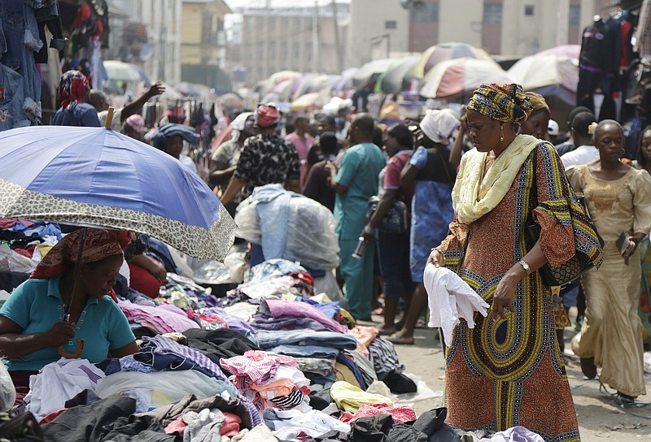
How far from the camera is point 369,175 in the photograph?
913 cm

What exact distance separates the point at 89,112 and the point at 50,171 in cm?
350

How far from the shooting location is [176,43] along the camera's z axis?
73.9 meters

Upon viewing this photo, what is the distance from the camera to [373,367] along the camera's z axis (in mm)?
6043

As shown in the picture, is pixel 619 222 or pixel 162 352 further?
pixel 619 222

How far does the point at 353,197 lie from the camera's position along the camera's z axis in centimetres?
914

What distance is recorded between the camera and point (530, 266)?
3.99 meters

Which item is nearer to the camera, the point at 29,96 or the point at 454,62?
the point at 29,96

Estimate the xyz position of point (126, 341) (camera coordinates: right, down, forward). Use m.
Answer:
(-0.92, 0.56, 4.27)

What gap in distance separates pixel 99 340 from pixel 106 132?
952mm

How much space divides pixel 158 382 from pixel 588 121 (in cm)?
474

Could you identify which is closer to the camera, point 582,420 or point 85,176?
point 85,176

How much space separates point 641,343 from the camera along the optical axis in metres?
6.36

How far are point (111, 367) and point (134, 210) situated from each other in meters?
0.85

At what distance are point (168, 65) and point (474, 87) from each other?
61.0 metres

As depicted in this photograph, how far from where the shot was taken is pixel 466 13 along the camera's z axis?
57312mm

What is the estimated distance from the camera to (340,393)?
183 inches

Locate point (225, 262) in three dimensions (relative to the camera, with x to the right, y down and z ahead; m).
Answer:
(-0.88, 0.36, 8.12)

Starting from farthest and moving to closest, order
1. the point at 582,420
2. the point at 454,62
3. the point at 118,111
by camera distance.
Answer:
the point at 454,62, the point at 118,111, the point at 582,420

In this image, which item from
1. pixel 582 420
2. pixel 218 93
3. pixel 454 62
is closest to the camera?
pixel 582 420

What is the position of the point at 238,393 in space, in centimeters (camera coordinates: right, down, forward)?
(-40, 79, 422)

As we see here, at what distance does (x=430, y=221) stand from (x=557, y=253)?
405 centimetres

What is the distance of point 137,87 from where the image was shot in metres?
26.8
